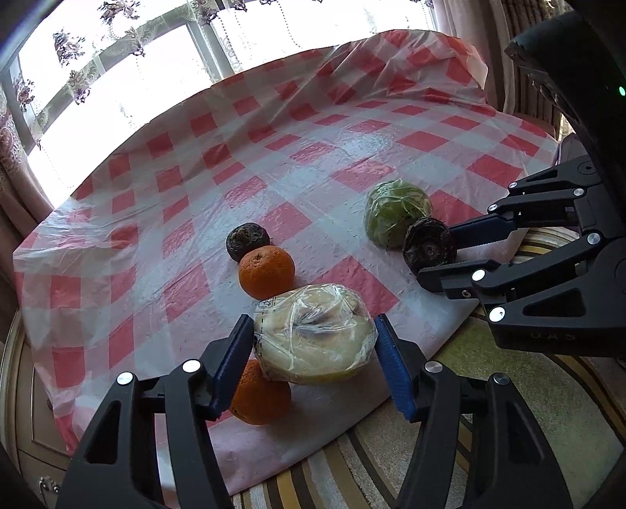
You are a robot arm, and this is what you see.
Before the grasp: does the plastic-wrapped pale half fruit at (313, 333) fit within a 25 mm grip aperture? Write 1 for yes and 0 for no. 0
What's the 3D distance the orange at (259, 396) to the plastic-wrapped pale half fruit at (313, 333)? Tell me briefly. They're about 42 mm apart.
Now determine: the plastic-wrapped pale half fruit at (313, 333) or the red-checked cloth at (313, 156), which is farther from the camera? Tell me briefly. My answer is the red-checked cloth.
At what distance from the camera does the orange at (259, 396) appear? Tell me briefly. I'd estimate 102 mm.
